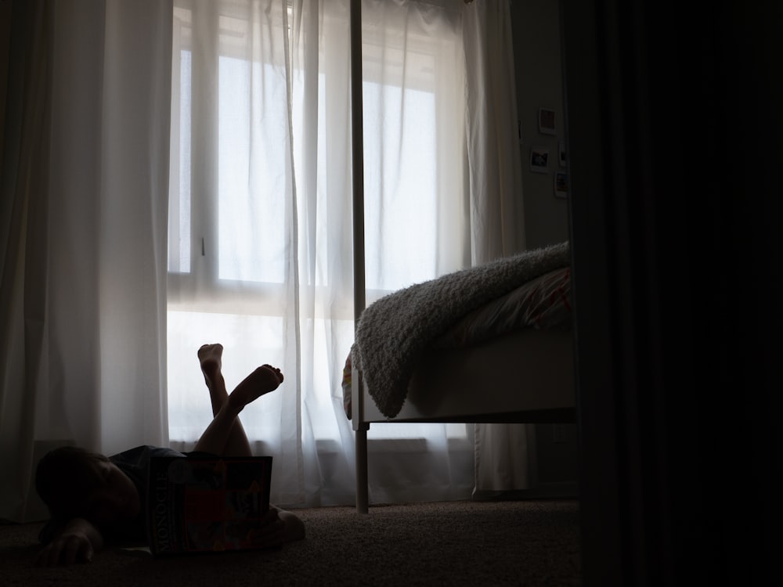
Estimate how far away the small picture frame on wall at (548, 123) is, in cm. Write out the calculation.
Endpoints: (547, 108), (547, 134)
True span ≈ 11.0 cm
Span in the image = 134 - 108 = 26 px
Focal length ≈ 760 px
Depth = focal length · true span / span in the image = 760 · 11.0 / 26 = 321.5 cm
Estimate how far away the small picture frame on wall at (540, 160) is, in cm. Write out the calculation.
Endpoints: (539, 147), (539, 172)
True span ≈ 10.3 cm
Span in the image = 172 - 147 = 25 px
Depth = focal length · true span / span in the image = 760 · 10.3 / 25 = 313.1 cm
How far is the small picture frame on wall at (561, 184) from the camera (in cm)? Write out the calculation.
Endpoints: (561, 171), (561, 198)
True span ≈ 11.0 cm
Span in the image = 198 - 171 = 27 px
Depth = focal length · true span / span in the image = 760 · 11.0 / 27 = 309.6 cm
